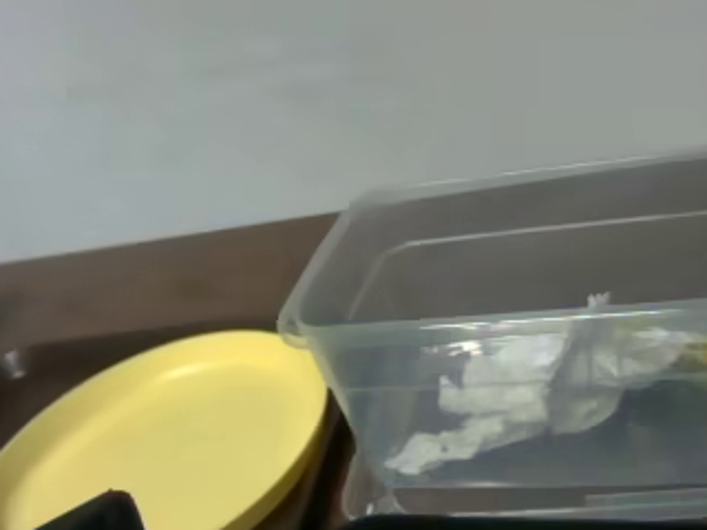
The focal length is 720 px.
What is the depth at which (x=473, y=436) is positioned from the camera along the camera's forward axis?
0.304 meters

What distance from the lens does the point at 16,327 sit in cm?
63.4

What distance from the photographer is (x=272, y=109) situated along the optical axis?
627mm

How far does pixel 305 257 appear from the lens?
594 millimetres

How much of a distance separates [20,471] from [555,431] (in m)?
0.294

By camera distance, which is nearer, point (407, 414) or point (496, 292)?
point (407, 414)

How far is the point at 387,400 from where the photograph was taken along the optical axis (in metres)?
0.305

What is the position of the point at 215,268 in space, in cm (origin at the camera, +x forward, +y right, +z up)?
(62.6, -11.1, -0.3)

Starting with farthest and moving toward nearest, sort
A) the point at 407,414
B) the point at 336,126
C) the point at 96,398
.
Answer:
the point at 336,126
the point at 96,398
the point at 407,414

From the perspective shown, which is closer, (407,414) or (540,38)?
(407,414)

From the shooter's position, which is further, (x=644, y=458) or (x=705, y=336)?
(x=644, y=458)

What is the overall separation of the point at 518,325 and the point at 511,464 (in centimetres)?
7.8

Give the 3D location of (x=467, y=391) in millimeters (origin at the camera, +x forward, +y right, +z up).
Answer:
(290, 47, -52)

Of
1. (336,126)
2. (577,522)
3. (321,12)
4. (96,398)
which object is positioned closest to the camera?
(577,522)

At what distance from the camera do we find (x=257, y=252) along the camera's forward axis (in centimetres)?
63.0

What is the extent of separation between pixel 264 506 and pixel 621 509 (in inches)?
6.39

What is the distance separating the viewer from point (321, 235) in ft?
2.055

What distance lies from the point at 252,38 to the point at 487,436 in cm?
41.5

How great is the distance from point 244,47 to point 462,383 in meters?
0.410

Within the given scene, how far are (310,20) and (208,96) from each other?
0.370 feet

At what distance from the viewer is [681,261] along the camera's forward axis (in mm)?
346

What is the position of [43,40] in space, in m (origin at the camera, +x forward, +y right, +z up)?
(0.651, -0.250, 0.184)

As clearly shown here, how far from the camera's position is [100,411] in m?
0.457
